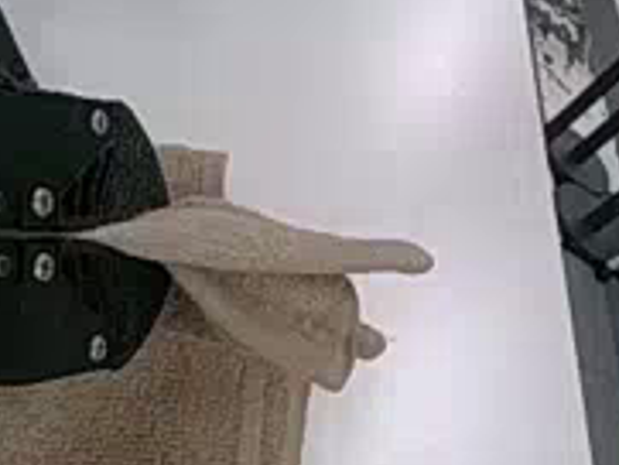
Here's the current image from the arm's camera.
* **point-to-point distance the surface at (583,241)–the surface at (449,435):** 1892 millimetres
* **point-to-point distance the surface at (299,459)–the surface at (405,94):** 297 millimetres
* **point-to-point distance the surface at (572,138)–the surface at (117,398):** 2446 millimetres
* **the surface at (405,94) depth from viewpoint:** 515 millimetres
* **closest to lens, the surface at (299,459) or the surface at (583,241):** the surface at (299,459)
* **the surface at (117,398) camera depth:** 271 millimetres
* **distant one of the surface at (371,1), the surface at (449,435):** the surface at (371,1)
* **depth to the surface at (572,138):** 2478 millimetres
